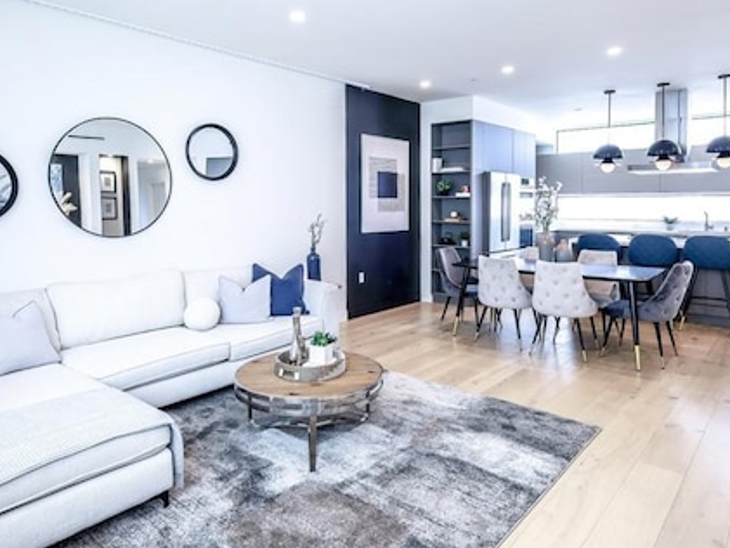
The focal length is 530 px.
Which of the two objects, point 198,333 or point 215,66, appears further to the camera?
point 215,66

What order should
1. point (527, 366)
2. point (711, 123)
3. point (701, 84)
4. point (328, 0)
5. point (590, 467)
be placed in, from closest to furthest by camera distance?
point (590, 467) < point (328, 0) < point (527, 366) < point (701, 84) < point (711, 123)

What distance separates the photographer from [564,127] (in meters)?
9.47

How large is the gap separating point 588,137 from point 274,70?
664 cm

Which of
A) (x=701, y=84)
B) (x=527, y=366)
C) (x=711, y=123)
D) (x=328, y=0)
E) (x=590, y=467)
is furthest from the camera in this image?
(x=711, y=123)

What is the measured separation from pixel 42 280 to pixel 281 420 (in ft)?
6.37

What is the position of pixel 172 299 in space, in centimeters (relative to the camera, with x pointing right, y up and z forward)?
(-148, -19, 398)

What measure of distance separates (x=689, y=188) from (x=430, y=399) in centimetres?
652

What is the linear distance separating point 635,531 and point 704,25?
3.77 metres

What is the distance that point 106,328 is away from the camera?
3555 mm

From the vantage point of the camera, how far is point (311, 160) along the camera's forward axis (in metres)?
5.61

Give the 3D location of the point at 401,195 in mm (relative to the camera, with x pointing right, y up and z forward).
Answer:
(472, 1062, 7011)

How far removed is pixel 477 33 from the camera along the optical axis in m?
4.21

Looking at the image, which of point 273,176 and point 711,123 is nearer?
point 273,176

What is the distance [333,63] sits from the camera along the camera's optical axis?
506 cm

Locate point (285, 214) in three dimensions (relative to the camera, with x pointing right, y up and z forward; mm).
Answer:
(-828, 622, 5360)

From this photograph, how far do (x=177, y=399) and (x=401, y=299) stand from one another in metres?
4.11

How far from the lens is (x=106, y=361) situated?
3.11 metres

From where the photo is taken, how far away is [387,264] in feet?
22.5

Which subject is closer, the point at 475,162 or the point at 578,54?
the point at 578,54

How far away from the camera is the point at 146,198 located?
162 inches

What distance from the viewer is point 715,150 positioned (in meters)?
5.68

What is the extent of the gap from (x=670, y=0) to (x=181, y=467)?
163 inches
